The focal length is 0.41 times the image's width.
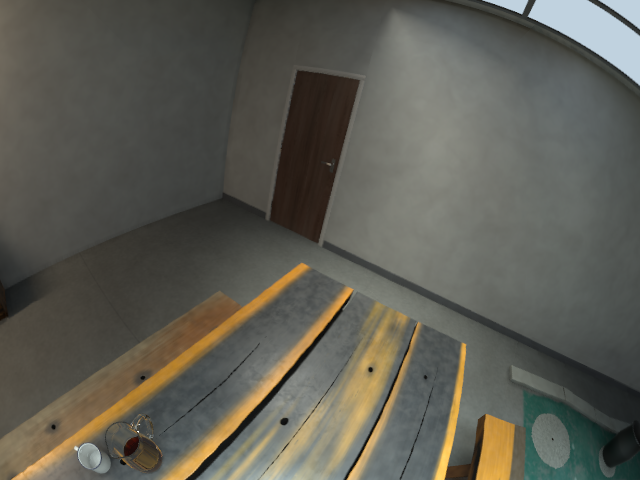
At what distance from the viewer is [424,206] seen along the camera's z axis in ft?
8.173

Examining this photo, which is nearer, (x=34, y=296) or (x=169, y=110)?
(x=34, y=296)

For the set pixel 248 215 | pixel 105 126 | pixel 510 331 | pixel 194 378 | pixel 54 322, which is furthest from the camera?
pixel 248 215

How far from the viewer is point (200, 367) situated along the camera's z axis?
83.8 centimetres

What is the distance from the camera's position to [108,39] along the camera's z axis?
133.1cm

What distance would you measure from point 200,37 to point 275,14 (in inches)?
38.26

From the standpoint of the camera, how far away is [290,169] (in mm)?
3109

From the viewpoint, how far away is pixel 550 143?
1637 millimetres

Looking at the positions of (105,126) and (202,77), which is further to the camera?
(202,77)

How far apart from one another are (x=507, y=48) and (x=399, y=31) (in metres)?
1.062

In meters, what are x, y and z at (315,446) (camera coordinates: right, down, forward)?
(-0.015, 0.679, 0.681)

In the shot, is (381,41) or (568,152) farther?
(381,41)

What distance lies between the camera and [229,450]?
0.603 meters

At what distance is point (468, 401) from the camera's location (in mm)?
1643

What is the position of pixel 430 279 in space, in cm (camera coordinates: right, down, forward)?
(122.2, 43.7, 271.8)

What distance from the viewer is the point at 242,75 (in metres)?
2.932

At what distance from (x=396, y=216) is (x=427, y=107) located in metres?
1.163

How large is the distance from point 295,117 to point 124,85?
1.949m

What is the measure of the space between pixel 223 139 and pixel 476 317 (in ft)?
13.022

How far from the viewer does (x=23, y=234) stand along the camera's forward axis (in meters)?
1.327

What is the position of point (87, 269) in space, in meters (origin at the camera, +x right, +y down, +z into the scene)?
(-2.296, 0.291, 1.876)

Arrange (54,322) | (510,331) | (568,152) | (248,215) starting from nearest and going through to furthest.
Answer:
(54,322), (568,152), (510,331), (248,215)

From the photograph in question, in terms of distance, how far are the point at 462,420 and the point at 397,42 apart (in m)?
3.372
